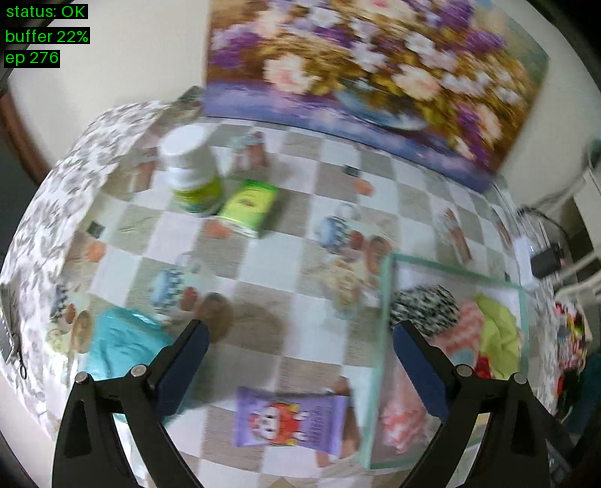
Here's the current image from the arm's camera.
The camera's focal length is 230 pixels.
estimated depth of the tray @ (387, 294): 0.217 m
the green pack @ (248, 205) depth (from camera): 0.248 m
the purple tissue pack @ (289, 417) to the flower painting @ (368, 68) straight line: 0.454 m
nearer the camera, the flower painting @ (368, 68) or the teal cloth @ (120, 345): The teal cloth
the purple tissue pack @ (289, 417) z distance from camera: 0.170 m
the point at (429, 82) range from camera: 0.241 m
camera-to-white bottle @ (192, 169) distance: 0.191 m
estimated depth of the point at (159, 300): 0.213 m
